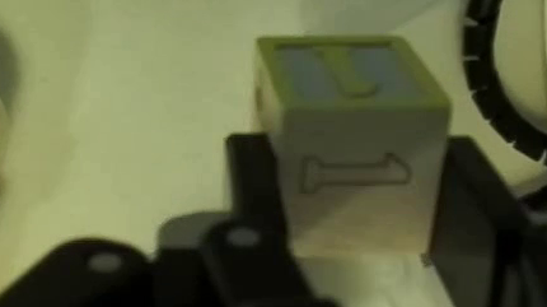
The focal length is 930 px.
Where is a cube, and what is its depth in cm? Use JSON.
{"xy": [355, 159], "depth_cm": 15.9}
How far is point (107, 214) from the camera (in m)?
0.340
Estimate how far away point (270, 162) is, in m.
0.154
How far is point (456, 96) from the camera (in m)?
0.329
